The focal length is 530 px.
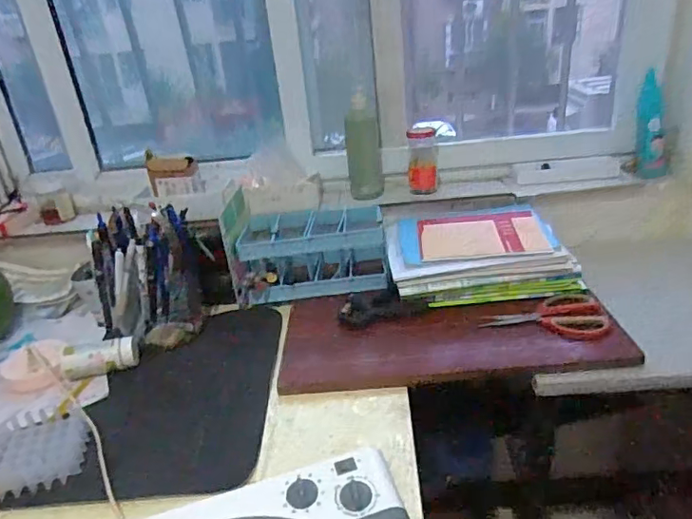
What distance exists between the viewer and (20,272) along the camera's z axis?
1094 mm

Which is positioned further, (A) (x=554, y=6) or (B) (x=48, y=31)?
(A) (x=554, y=6)

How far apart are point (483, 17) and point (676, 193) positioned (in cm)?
63.3

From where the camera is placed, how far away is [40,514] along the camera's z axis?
617 millimetres

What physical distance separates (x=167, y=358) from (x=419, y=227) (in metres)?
0.505

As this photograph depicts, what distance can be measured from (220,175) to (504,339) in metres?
0.715

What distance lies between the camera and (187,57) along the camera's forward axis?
1282mm

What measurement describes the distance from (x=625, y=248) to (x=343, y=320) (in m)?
0.644

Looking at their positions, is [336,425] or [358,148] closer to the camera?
[336,425]

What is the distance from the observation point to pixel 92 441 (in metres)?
0.699

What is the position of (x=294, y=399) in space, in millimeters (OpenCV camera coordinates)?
(-73, 198, 747)

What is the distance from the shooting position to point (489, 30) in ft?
4.350

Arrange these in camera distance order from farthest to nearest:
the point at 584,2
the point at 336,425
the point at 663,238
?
the point at 584,2 → the point at 663,238 → the point at 336,425

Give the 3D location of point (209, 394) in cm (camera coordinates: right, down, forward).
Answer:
(-20.6, 20.5, 80.2)

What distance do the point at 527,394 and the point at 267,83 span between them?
0.949m

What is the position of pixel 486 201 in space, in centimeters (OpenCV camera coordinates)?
(27.8, -11.4, 105.0)

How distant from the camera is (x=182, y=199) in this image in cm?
108.5

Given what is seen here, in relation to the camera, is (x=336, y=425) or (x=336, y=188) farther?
(x=336, y=188)

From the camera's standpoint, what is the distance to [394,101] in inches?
43.74

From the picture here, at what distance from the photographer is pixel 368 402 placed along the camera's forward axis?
28.49 inches

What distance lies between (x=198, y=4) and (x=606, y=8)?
0.939 metres

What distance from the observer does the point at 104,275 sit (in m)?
0.822

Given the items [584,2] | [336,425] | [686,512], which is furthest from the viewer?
[584,2]
